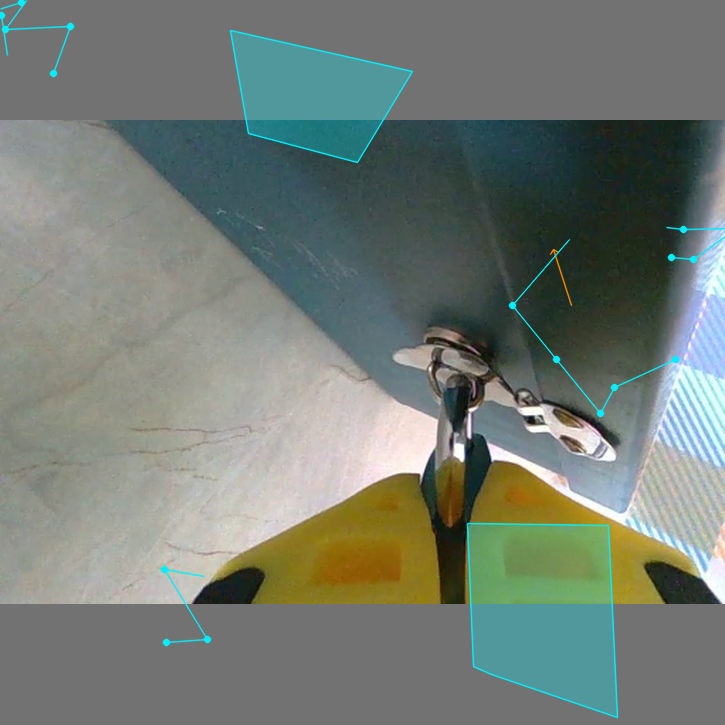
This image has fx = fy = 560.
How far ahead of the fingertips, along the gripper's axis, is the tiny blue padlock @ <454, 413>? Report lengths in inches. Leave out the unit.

0.3

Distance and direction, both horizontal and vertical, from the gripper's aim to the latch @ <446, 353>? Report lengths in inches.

0.0 to the left, then 0.7 up

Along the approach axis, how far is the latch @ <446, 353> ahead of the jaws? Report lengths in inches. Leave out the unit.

0.7

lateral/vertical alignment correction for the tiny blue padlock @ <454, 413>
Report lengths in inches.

0.0 to the right, then 0.5 up

